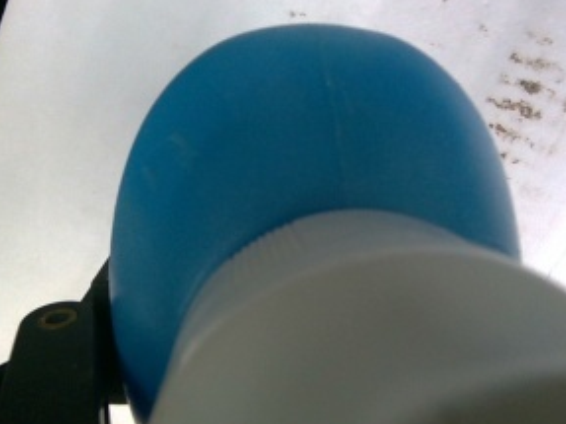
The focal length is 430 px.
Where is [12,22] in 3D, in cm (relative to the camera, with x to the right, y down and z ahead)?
(-12.3, -8.6, 18.3)

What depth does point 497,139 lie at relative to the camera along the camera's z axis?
0.724 feet

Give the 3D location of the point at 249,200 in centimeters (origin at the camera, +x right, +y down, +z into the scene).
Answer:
(-0.7, -0.2, 8.2)

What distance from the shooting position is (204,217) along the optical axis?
8.1 cm

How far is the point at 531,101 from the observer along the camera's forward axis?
0.717 ft

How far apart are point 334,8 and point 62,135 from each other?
0.460 feet

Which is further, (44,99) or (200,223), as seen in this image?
(44,99)

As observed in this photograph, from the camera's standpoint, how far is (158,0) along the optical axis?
0.19 meters

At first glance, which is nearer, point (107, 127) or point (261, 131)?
point (261, 131)

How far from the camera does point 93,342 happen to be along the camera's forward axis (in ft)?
0.25

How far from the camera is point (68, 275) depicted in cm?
20.8

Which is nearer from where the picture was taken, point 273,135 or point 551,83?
point 273,135

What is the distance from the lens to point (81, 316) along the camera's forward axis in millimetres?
82

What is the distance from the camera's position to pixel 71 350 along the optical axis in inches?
2.82

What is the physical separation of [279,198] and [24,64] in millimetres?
171

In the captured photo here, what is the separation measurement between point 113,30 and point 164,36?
0.02 meters

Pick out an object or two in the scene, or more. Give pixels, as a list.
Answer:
- white cap [417,344]

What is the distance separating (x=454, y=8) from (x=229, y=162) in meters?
0.17
